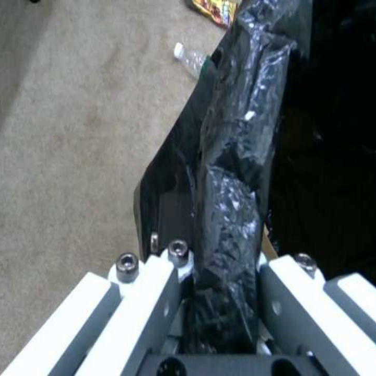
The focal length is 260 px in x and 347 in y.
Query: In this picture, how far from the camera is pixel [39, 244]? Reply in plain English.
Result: Pixel [39, 244] appears at a camera distance of 48.1 centimetres.
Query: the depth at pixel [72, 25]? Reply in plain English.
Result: The range from the camera to pixel [72, 25] is 68.3 centimetres.
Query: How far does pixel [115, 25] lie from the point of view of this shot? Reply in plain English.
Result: The camera's distance to pixel [115, 25] comes out to 72.7 centimetres.
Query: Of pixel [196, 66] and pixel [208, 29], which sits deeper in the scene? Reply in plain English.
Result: Of pixel [196, 66] and pixel [208, 29], the camera is farther from pixel [208, 29].
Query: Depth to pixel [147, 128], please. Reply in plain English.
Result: The estimated depth of pixel [147, 128] from the camera is 64.2 centimetres.
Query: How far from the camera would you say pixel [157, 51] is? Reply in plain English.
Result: The range from the camera to pixel [157, 51] is 73.8 centimetres.
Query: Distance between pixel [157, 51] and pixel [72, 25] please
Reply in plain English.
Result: A string stretched from pixel [157, 51] to pixel [72, 25] would measure 24.0 centimetres.
